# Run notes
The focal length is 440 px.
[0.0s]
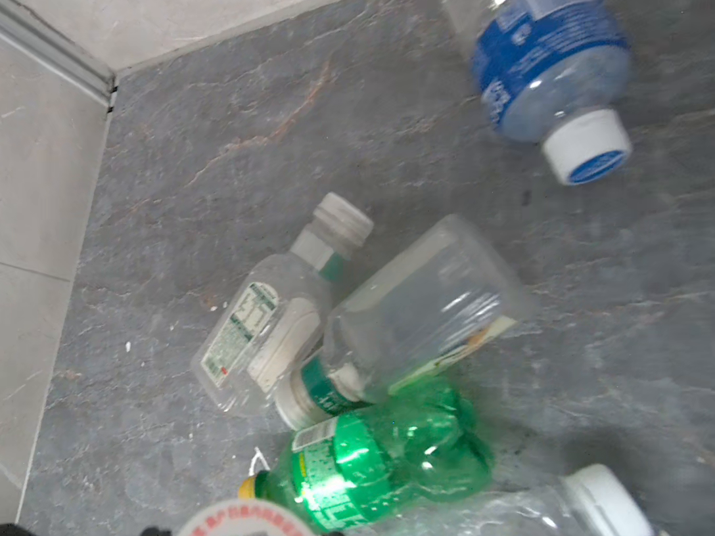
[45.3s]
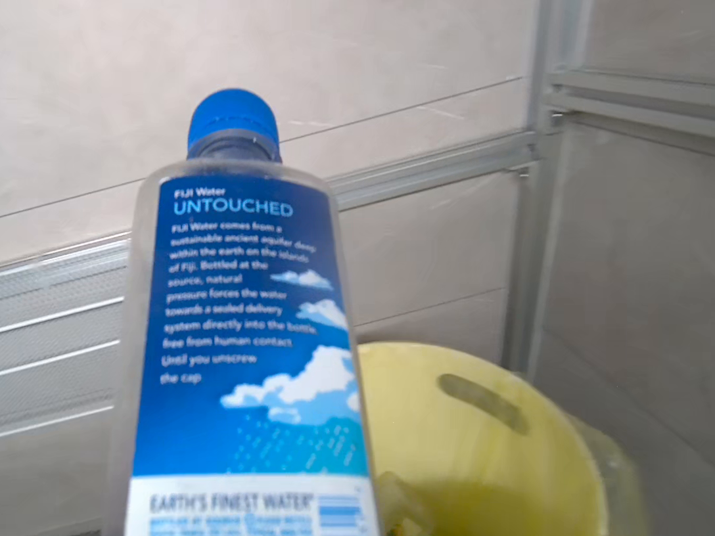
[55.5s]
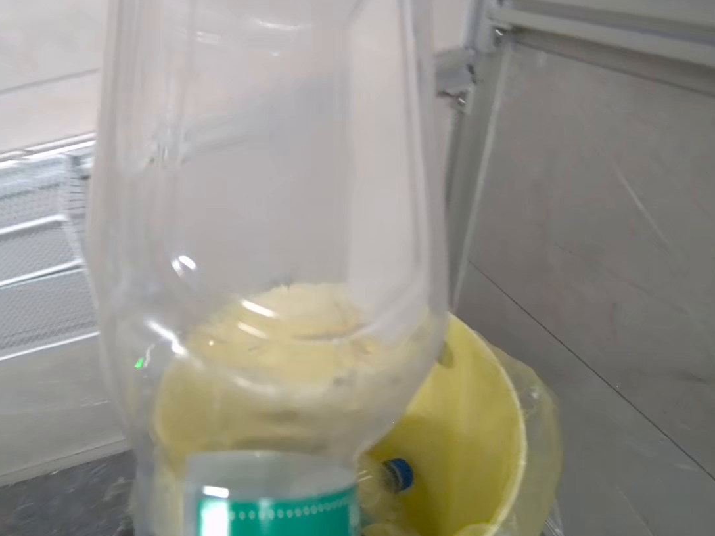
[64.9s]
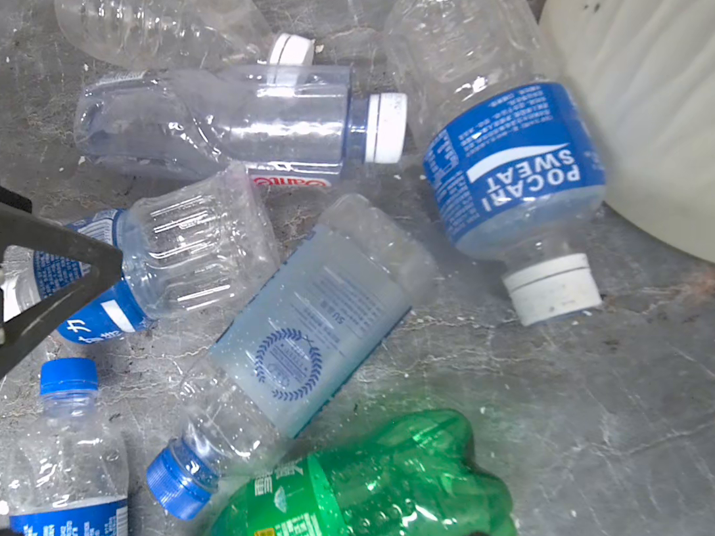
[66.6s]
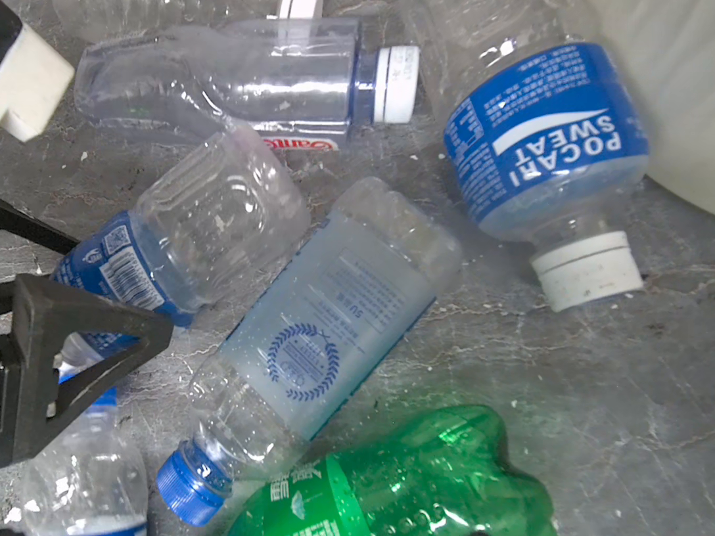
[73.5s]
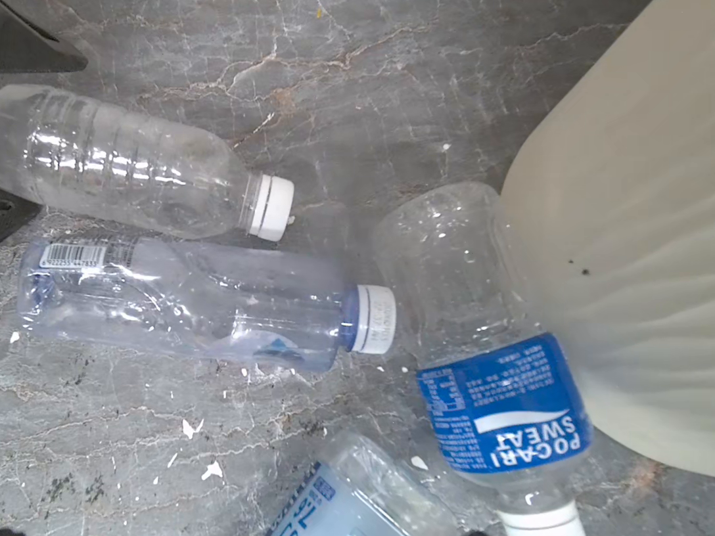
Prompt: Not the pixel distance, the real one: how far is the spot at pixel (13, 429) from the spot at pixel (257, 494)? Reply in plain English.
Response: My estimate is 13.8 cm.

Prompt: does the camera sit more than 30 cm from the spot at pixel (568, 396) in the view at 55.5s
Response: Yes

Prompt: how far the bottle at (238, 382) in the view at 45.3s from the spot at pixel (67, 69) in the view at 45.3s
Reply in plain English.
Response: Looks like 45.2 cm.

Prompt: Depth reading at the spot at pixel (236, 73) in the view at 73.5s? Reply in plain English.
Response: 28.2 cm from the camera.

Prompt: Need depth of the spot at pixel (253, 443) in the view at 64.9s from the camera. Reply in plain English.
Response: The depth is 17.9 cm.

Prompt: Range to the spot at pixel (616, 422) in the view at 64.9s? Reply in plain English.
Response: About 24.0 cm.

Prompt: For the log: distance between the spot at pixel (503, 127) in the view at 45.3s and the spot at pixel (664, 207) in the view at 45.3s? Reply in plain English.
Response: My estimate is 16.6 cm.

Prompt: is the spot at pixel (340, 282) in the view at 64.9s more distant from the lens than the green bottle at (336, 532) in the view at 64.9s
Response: Yes

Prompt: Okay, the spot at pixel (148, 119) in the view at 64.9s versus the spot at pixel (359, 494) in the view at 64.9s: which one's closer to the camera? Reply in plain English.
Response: The closer one is the spot at pixel (359, 494) in the view at 64.9s.

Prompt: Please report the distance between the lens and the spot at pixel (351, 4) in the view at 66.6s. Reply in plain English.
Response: 28.2 cm from the camera.

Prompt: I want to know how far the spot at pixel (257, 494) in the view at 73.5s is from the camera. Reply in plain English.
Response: It's 22.3 cm away.

